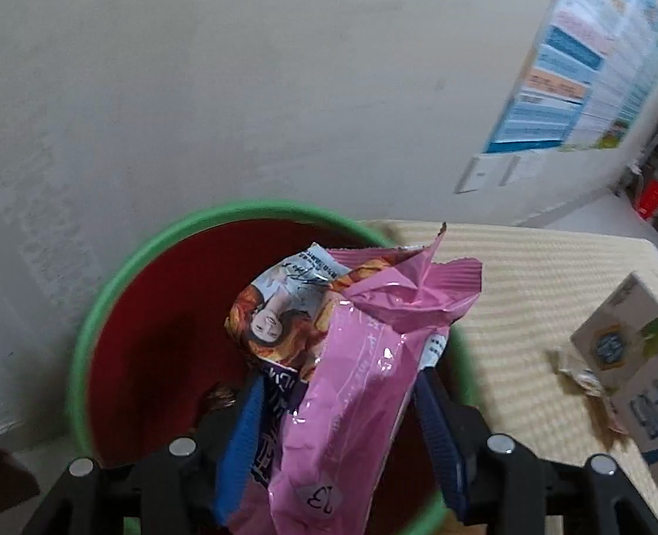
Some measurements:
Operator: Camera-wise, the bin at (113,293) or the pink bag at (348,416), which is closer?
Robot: The pink bag is nearer the lens.
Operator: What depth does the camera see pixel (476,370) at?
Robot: Approximately 9.4 inches.
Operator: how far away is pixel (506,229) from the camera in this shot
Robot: Maybe 14.3 inches.
